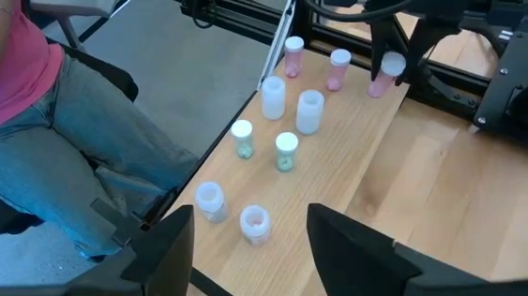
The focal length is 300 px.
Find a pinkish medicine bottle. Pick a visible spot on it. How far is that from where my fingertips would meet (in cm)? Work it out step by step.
Where the fingertips would meet: at (258, 218), depth ≈ 10.9 cm
Pinkish medicine bottle: at (294, 45), depth ≈ 45.1 cm
Forward = object depth - fingertip depth = 45.1 - 10.9 = 34.2 cm
Right of the fingertips ≈ 8.6 cm
Down from the fingertips ≈ -20.3 cm
Distance = sqrt(forward^2 + right^2 + down^2) = sqrt(34.2^2 + 8.6^2 + (-20.3)^2) = 40.7 cm
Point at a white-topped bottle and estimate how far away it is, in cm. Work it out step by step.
Position in the image: (256, 225)
Opposite edges: (240, 225), (270, 225)
Size in pixels = 270 - 240 = 30 px
Real size ≈ 3.3 cm
Distance = focal length * real size / size in pixels = 300 * 3.3 / 30 = 33.0 cm
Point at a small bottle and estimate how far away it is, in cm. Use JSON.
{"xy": [393, 65], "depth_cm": 34.5}
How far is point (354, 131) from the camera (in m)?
0.430
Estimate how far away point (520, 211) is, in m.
0.389
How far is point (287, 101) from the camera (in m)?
0.475
